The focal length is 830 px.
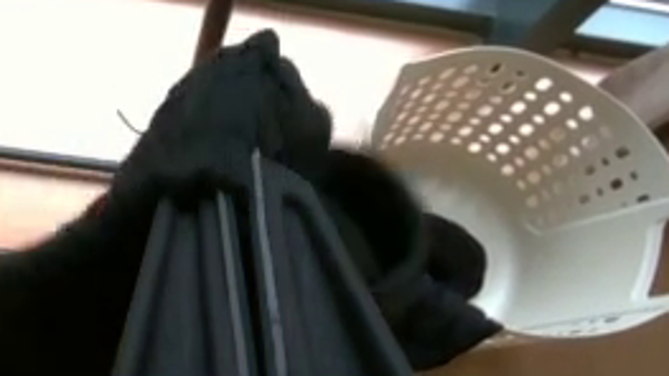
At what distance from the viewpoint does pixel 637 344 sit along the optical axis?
1.30 m

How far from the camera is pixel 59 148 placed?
1.20m

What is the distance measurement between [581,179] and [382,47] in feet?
1.36

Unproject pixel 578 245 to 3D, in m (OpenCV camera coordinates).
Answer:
(0.333, 0.082, 1.231)

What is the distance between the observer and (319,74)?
1.40 m

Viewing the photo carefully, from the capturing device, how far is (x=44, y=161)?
1.18 meters

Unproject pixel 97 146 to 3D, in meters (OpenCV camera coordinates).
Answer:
(-0.363, -0.066, 1.222)

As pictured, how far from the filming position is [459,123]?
4.179 ft

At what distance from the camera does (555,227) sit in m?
1.29

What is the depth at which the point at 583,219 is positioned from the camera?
122.9 cm

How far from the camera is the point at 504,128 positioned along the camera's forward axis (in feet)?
4.16

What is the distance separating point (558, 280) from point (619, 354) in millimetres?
154

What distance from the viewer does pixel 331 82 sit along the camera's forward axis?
1400 mm

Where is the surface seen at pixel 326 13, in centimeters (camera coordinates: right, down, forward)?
(-1.9, -29.9, 144.7)

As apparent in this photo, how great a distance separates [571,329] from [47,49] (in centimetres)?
85.9

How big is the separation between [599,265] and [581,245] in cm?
5.7
